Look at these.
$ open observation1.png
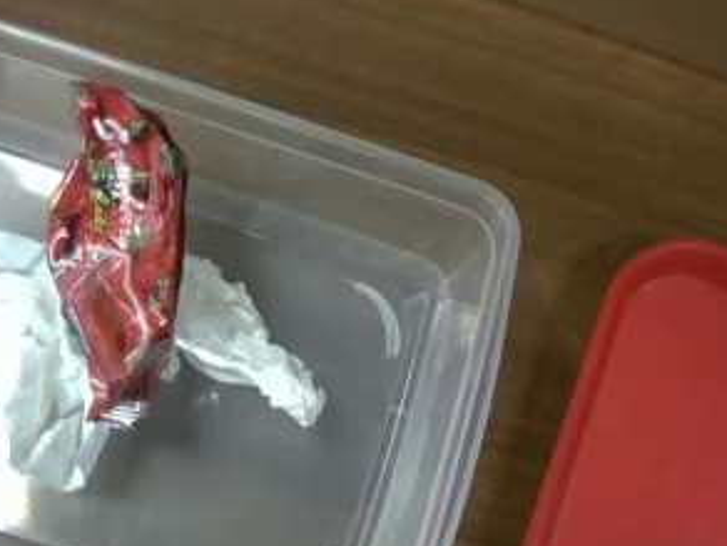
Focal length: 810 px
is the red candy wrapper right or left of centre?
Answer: left
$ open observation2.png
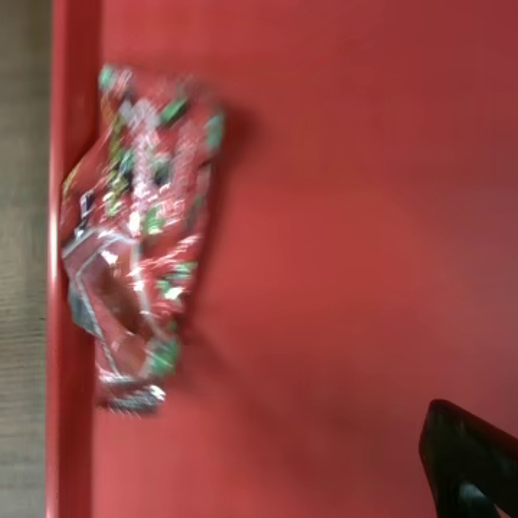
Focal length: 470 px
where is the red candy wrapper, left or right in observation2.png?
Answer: left
